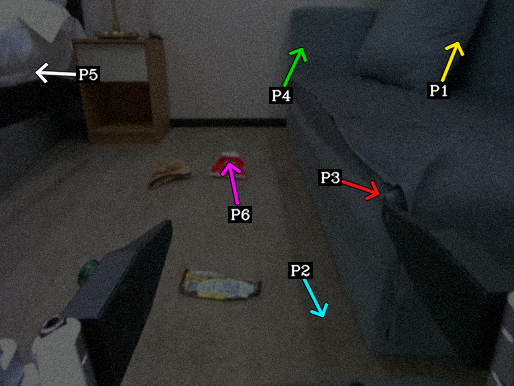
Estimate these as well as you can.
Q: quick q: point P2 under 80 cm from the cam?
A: Yes
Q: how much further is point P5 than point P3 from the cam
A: 71.9 cm
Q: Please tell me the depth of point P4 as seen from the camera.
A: 158.6 cm
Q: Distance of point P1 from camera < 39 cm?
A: No
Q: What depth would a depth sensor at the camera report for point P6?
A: 120.3 cm
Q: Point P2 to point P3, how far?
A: 27.3 cm
